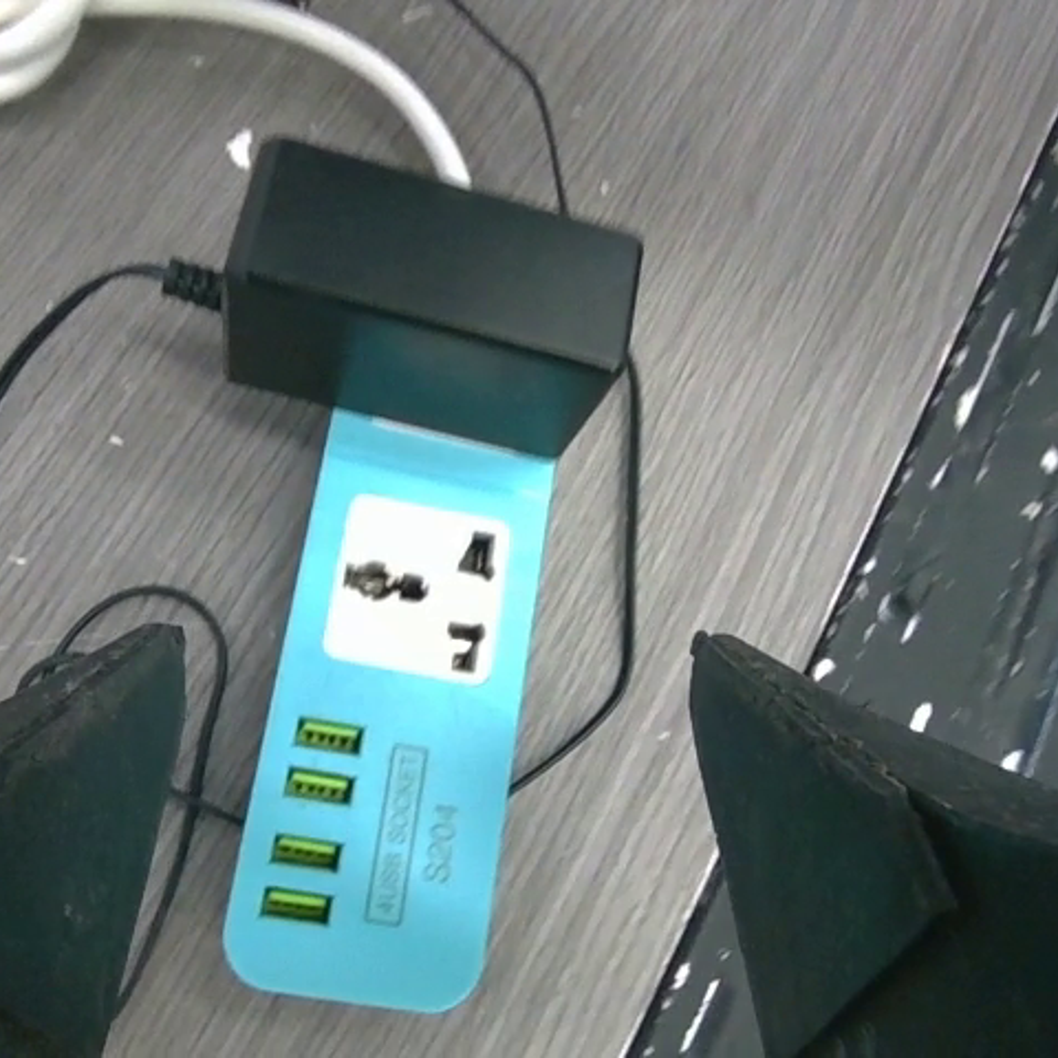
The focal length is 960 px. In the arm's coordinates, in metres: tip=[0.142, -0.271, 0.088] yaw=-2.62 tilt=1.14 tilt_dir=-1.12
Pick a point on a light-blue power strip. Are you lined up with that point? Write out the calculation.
Light-blue power strip: at (358, 920)
Where the gripper would land if lowered vertically: (407, 677)
Error right in the image ≈ -0.008 m
Error up in the image ≈ -0.044 m
Image right, in the arm's axes = (cos(yaw), sin(yaw)) = (cos(-2.62), sin(-2.62)) = (-0.867, -0.498)
Image up, in the arm's axes = (-sin(yaw), cos(yaw)) = (0.498, -0.867)
Move = error right · image right + error up · image up = -0.008 · (-0.867, -0.498) + (-0.044) · (0.498, -0.867) = (-0.015, 0.042) m
New position = tip + move = (0.142, -0.271) + (-0.015, 0.042) = (0.127, -0.229) m
Distance to move = √((-0.015)² + 0.042²) = 0.045 m
Lined up (within 0.02 m)? 0.045 ≥ 0.02, so no
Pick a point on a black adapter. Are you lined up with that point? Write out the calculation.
Black adapter: at (428, 303)
Where the gripper would land if lowered vertically: (407, 677)
Error right in the image ≈ -0.002 m
Error up in the image ≈ 0.057 m
Image right, in the arm's axes = (cos(yaw), sin(yaw)) = (cos(-2.62), sin(-2.62)) = (-0.867, -0.498)
Image up, in the arm's axes = (-sin(yaw), cos(yaw)) = (0.498, -0.867)
Move = error right · image right + error up · image up = -0.002 · (-0.867, -0.498) + 0.057 · (0.498, -0.867) = (0.030, -0.048) m
New position = tip + move = (0.142, -0.271) + (0.030, -0.048) = (0.172, -0.319) m
Distance to move = √(0.030² + (-0.048)²) = 0.057 m
Lined up (within 0.02 m)? 0.057 ≥ 0.02, so no
